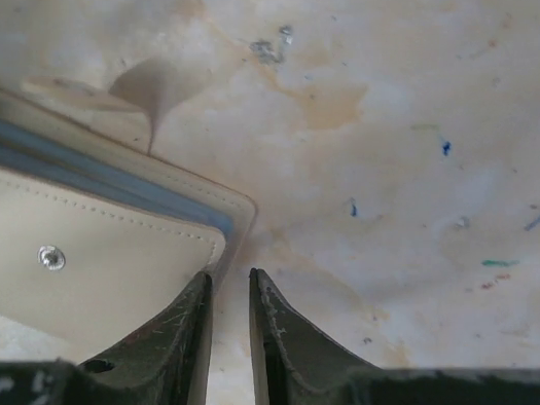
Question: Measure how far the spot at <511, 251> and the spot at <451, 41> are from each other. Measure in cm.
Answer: 7.1 cm

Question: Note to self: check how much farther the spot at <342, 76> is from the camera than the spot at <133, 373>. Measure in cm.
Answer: 7.1 cm

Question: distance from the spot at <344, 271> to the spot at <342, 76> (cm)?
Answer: 6.7 cm

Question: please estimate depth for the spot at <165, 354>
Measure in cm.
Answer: 7.8 cm

